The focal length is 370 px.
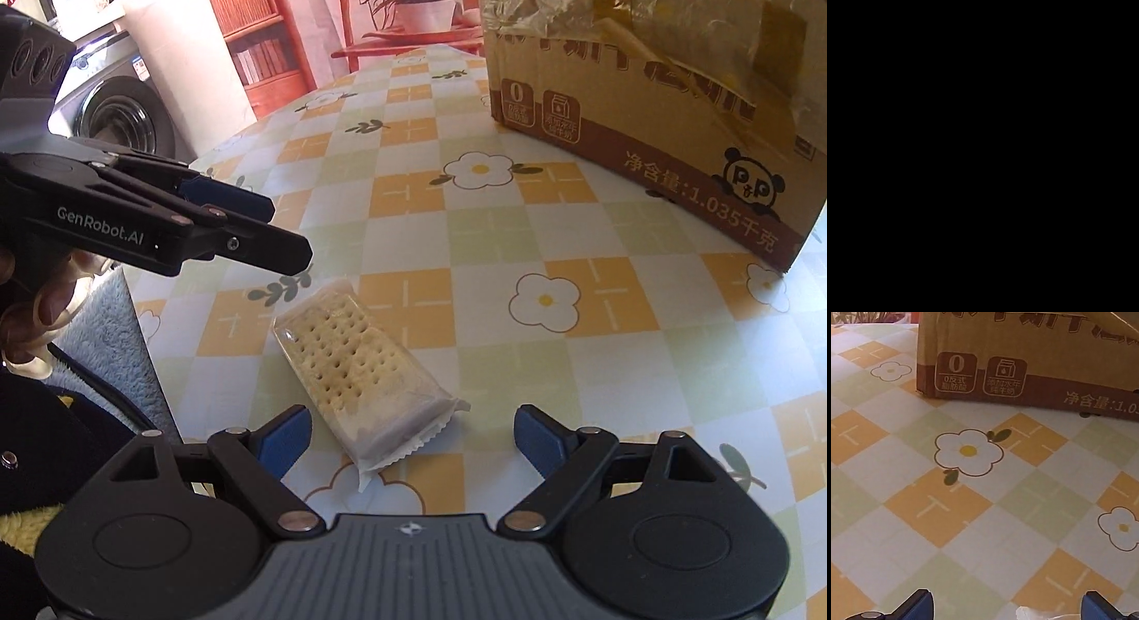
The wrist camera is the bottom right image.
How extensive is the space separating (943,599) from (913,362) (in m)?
0.279

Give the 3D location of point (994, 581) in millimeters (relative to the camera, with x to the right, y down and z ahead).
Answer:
(5, 70, 219)

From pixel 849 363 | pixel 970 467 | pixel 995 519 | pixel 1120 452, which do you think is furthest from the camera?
pixel 849 363

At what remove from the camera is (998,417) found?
33.9 centimetres

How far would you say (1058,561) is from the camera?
9.26 inches

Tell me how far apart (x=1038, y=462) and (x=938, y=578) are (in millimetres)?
133

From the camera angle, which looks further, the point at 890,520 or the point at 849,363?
the point at 849,363

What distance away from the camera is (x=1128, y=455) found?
0.328 meters

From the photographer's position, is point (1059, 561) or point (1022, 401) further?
point (1022, 401)

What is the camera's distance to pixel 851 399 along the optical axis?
1.096 feet

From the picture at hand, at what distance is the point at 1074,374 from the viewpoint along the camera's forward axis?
12.94 inches

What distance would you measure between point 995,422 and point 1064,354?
8.8 centimetres

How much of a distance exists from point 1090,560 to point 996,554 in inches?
2.54

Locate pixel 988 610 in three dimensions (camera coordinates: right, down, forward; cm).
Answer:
(0.2, 8.4, 20.4)

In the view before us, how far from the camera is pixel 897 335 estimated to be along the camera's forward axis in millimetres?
450

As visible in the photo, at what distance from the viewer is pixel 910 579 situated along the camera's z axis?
21.3 centimetres

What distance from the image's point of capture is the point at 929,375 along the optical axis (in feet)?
1.071

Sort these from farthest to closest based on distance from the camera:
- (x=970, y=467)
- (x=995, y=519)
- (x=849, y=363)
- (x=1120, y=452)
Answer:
(x=849, y=363), (x=1120, y=452), (x=970, y=467), (x=995, y=519)

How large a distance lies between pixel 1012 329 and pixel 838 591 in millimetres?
238

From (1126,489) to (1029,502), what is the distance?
3.57 inches

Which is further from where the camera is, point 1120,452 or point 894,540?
point 1120,452

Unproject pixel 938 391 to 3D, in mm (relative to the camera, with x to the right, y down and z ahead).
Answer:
(-44, -70, 339)

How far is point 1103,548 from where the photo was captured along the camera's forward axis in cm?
24.7
